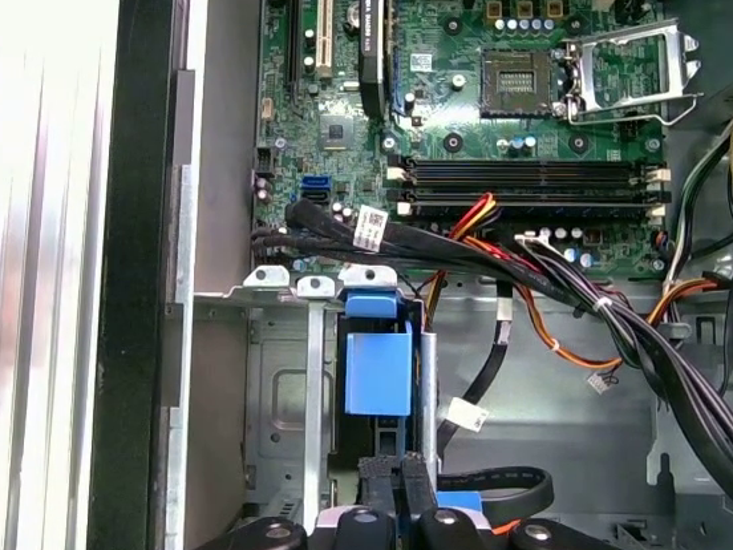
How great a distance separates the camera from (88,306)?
1.102ft

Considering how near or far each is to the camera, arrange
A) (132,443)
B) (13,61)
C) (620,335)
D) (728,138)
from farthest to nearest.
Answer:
(13,61) → (728,138) → (620,335) → (132,443)

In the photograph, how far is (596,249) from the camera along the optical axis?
30.9 cm

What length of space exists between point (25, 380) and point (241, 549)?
30.9cm

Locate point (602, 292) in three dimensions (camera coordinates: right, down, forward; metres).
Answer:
(0.113, 0.009, 0.253)

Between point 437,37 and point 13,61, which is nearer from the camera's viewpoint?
point 437,37

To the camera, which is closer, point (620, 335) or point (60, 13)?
point (620, 335)

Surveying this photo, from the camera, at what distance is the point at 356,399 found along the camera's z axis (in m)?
0.17

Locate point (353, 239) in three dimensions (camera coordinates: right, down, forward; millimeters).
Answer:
(-6, -17, 248)

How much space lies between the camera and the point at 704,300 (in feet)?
0.87

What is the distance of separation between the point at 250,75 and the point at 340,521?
271 millimetres

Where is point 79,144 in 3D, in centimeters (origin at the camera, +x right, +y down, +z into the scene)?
(-19.2, -8.7, 34.7)

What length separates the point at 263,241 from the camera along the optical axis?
0.28m

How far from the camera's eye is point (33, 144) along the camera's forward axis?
0.35m

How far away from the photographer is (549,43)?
12.62 inches

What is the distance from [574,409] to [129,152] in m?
0.28

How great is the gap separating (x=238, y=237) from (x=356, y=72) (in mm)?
127

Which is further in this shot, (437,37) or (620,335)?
(437,37)

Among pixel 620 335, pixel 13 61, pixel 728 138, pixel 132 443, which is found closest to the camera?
pixel 132 443

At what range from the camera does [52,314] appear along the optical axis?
1.106ft

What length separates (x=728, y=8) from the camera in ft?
0.87

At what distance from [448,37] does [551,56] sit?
6.4 cm

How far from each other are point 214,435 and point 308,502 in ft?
0.33
